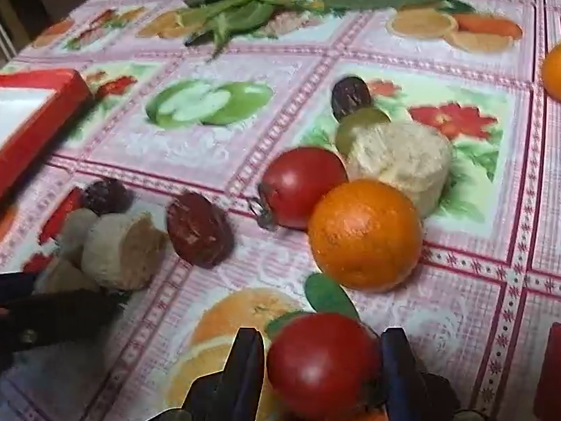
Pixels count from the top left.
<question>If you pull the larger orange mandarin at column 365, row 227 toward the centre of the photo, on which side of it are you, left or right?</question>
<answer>left</answer>
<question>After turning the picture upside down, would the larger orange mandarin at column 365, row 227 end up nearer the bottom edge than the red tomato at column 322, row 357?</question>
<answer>yes</answer>
